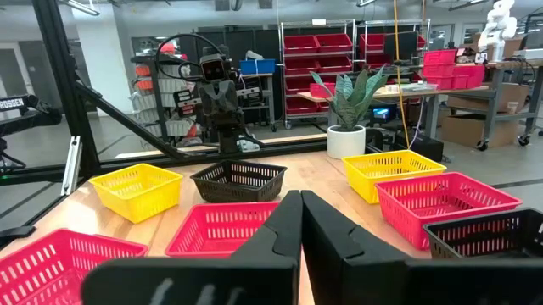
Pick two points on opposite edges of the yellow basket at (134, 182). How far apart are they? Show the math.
Actual size ~ 15.5 cm
Opposite edges: (103, 204), (180, 180)
Size in the image = sqrt((180 - 103)**2 + (204 - 180)**2) = 81 px
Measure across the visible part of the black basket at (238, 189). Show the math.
Actual size ~ 15.9 cm
Opposite edges: (195, 181), (282, 181)
Size in the image = 282 - 195 = 87 px
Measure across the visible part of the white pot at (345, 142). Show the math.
Actual size ~ 9.3 cm
Opposite edges: (327, 141), (365, 141)
Size in the image = 365 - 327 = 38 px
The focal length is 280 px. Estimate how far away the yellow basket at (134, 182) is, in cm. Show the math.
Distance from the camera = focal length * actual size / size in the image = 280 * 15.5 / 81 = 53.6 cm
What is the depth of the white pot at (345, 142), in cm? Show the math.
Distance from the camera = focal length * actual size / size in the image = 280 * 9.3 / 38 = 68.5 cm
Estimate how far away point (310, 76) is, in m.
4.305
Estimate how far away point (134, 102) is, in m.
2.559
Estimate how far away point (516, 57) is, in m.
2.751
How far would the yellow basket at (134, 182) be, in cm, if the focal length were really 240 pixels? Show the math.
Distance from the camera = focal length * actual size / size in the image = 240 * 15.5 / 81 = 45.9 cm
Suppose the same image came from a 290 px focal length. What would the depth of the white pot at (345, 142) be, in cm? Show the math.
Distance from the camera = focal length * actual size / size in the image = 290 * 9.3 / 38 = 71.0 cm
